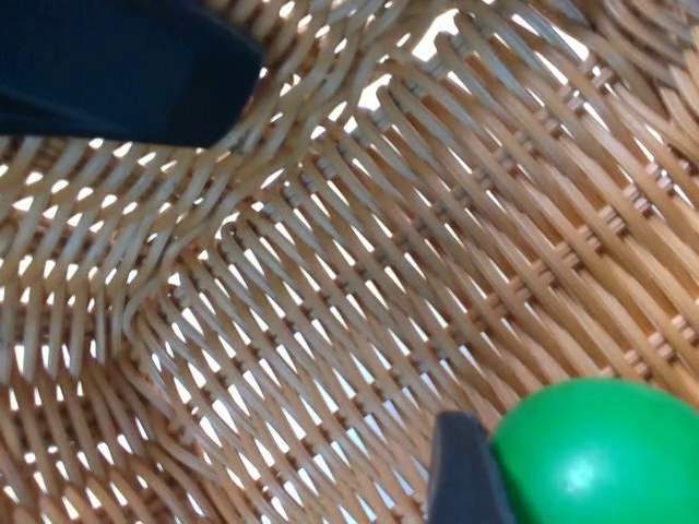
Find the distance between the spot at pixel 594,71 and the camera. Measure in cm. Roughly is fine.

About 17 centimeters from the camera.

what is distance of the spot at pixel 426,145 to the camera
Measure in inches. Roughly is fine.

Roughly 7 inches from the viewpoint.

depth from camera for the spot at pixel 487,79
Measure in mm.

Its depth is about 182 millimeters.

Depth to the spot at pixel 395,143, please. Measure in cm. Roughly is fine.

19 centimeters, roughly.

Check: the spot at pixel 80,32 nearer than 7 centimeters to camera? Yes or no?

No

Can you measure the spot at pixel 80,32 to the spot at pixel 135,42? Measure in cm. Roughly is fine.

Just about 1 centimeter.

